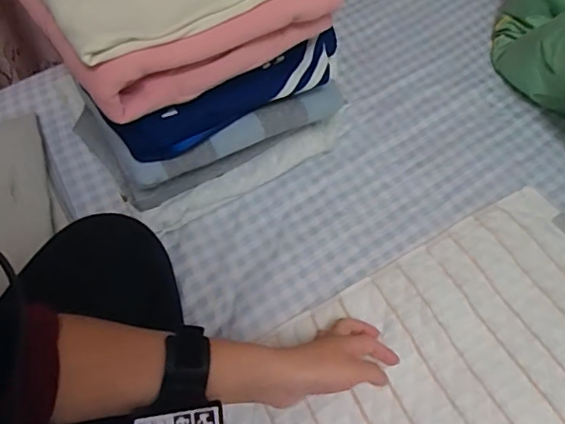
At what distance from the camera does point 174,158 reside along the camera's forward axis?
21.59 inches

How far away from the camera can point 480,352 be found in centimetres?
57.8

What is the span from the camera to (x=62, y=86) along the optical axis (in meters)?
0.717

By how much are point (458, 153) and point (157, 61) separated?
424 millimetres

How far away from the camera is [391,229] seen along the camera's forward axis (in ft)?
2.138

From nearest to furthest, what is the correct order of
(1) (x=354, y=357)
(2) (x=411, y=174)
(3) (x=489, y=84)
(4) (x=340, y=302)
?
(1) (x=354, y=357) → (4) (x=340, y=302) → (2) (x=411, y=174) → (3) (x=489, y=84)

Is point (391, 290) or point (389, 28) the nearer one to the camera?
point (391, 290)

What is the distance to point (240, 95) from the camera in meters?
0.541

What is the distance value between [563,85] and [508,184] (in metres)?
0.143

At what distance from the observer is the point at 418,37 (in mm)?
801

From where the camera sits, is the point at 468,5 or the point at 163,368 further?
the point at 468,5

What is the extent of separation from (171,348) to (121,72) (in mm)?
230

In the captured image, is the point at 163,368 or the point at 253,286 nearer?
the point at 163,368

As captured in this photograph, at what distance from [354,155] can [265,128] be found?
15.9cm

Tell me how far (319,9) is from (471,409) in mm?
418

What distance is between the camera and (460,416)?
54.5 centimetres

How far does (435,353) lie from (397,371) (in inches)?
1.84

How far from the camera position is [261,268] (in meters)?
0.618

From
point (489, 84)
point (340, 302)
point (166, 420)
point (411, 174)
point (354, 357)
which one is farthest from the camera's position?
point (489, 84)

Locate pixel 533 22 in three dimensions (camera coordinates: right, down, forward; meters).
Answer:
(0.354, -0.267, 0.726)

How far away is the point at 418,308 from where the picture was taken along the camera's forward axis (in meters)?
0.596

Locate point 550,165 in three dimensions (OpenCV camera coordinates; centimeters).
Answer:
(35.2, -6.1, 69.5)

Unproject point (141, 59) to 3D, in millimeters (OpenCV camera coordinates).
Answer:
(-119, -129, 443)
